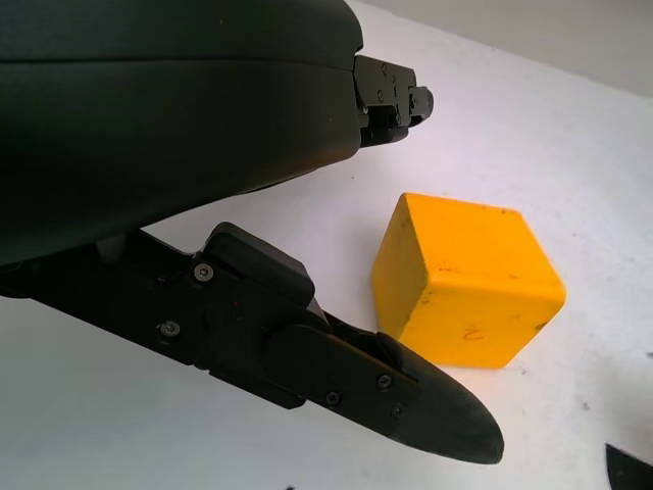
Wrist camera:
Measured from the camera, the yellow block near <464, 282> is 0.11 m away.
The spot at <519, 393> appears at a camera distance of 0.14 m.
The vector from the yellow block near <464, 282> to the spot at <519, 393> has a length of 0.06 m.
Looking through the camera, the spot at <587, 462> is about 0.13 m away.
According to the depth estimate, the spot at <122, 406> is 0.11 m from the camera.
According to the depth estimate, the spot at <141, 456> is 0.11 m from the camera.
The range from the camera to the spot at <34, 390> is 0.11 m.
